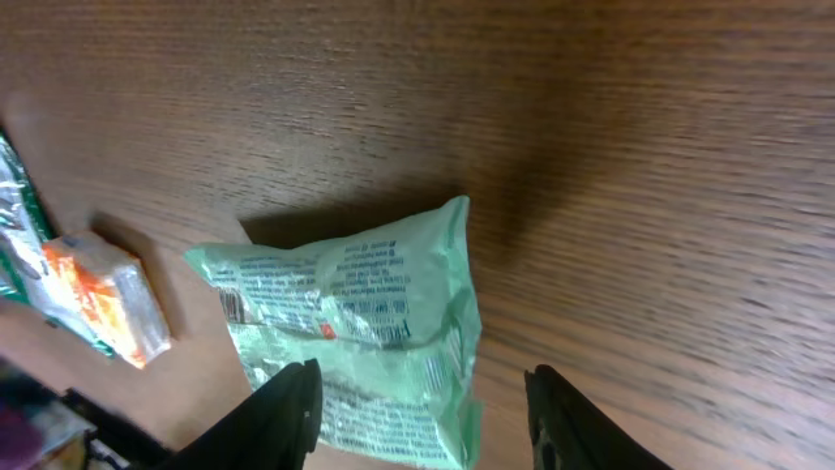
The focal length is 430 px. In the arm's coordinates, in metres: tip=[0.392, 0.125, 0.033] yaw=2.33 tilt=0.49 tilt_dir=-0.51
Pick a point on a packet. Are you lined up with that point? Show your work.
Packet: at (355, 302)
Going straight down, the gripper lands at: (424, 370)
Gap right in the picture ≈ -0.021 m
Gap up in the picture ≈ 0.010 m
Picture right, in the arm's axes = (cos(yaw), sin(yaw)) = (cos(2.33), sin(2.33)) = (-0.688, 0.725)
Picture up, in the arm's axes = (-sin(yaw), cos(yaw)) = (-0.725, -0.688)
Move = gap right · picture right + gap up · picture up = -0.021 · (-0.688, 0.725) + 0.010 · (-0.725, -0.688) = (0.007, -0.022) m
Goal = tip + move = (0.392, 0.125) + (0.007, -0.022) = (0.399, 0.103) m
Length of the move = √(0.007² + (-0.022)²) = 0.023 m
Lined up (within 0.02 m)? 0.023 ≥ 0.02, so no
